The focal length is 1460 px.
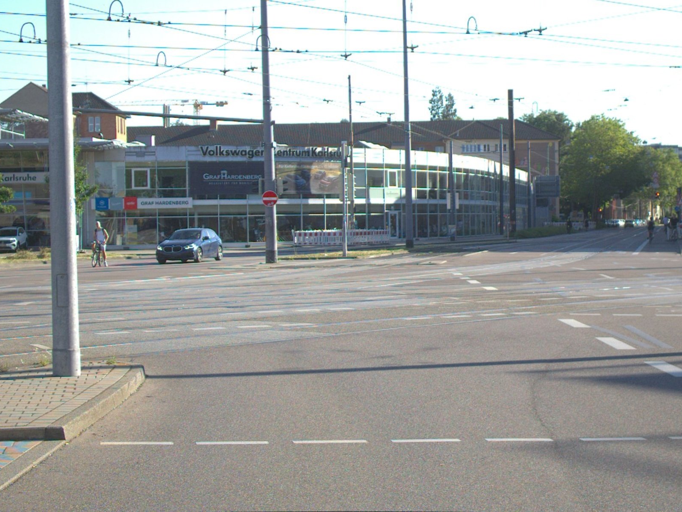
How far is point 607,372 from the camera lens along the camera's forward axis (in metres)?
15.8

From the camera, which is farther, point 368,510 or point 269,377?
point 269,377

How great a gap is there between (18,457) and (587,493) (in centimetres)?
372

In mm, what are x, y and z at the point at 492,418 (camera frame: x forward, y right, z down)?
(12036, 1243, 1326)

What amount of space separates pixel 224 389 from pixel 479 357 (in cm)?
431

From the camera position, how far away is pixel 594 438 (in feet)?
35.8

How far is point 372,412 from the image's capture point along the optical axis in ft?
40.5

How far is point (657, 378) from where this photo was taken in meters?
15.3

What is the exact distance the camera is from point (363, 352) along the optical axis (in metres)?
17.7

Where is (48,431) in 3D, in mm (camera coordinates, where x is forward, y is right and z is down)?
(10216, -2046, 1216)

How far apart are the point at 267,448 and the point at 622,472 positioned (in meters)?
2.55

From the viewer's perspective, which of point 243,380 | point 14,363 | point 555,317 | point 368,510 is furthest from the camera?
point 555,317

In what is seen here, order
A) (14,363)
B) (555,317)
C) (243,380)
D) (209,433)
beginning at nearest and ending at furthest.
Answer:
(209,433) → (243,380) → (14,363) → (555,317)

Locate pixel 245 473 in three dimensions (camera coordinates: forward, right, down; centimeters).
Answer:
(932, -61, 138)

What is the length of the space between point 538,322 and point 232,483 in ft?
45.2

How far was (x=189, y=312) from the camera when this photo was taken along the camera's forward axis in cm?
2510

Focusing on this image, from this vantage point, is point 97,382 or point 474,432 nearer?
point 474,432

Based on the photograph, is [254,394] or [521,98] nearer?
[254,394]

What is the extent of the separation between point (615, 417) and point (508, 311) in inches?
473

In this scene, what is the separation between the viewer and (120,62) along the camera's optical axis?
33801 millimetres

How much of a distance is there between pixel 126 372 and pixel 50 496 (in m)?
5.88

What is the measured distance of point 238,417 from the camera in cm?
1185

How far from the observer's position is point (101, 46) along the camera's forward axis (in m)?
30.3
